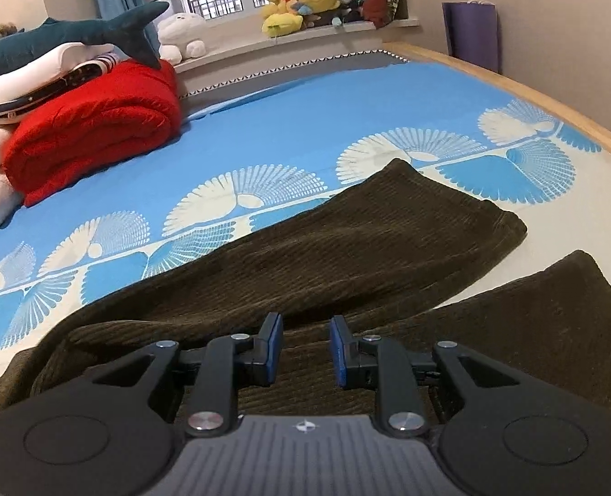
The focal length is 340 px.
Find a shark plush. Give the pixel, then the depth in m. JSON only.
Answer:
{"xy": [69, 35], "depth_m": 0.701}

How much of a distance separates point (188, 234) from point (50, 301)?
274 millimetres

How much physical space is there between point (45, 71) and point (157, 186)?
1.876 feet

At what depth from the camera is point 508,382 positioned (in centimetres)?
6.8

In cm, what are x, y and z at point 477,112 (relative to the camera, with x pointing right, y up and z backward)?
(36.7, 29.0, -61.8)

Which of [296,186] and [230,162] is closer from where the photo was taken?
[296,186]

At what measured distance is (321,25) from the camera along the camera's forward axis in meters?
1.201

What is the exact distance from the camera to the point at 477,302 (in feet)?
0.955

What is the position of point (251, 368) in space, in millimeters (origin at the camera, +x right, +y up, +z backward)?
(-15, -34, -90)

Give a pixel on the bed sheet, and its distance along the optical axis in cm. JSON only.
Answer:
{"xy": [310, 119], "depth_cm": 74.8}

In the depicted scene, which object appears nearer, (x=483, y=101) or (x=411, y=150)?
(x=411, y=150)

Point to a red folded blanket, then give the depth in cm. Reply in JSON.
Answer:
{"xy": [96, 128], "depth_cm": 72.6}

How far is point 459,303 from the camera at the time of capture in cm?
29.6

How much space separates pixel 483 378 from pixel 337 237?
1.057 ft

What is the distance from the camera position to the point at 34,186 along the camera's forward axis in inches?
30.36

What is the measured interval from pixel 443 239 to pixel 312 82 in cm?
80.7

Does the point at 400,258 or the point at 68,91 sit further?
the point at 68,91

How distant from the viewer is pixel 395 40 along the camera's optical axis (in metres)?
1.204

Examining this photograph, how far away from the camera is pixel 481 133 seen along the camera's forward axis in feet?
1.807

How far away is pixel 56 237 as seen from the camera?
599mm
